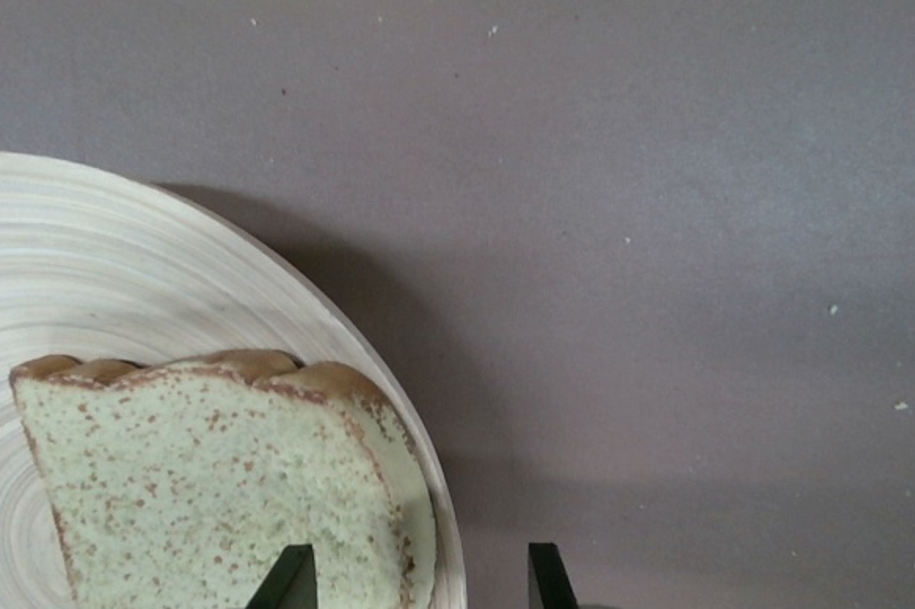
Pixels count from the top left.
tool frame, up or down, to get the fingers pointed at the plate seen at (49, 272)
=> up
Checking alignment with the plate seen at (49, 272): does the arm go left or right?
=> left
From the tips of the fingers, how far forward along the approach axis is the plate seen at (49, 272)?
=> 2 inches
